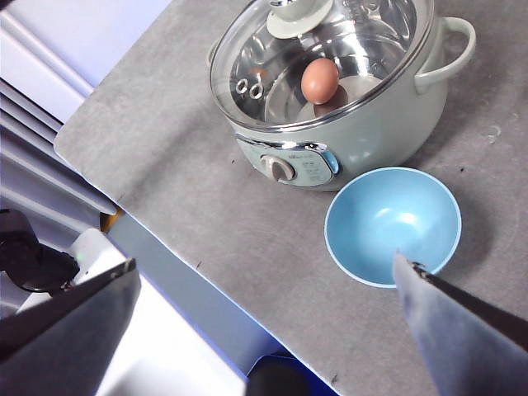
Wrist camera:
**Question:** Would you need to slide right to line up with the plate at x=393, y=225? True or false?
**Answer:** True.

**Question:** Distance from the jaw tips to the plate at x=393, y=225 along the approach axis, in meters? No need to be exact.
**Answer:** The approach-axis offset between the TCP and the plate at x=393, y=225 is 0.24 m.

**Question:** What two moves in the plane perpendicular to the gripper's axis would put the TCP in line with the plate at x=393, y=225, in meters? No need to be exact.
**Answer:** Aligning the claw with the plate at x=393, y=225 in the gripper frame takes 0.13 m right and 0.10 m down.

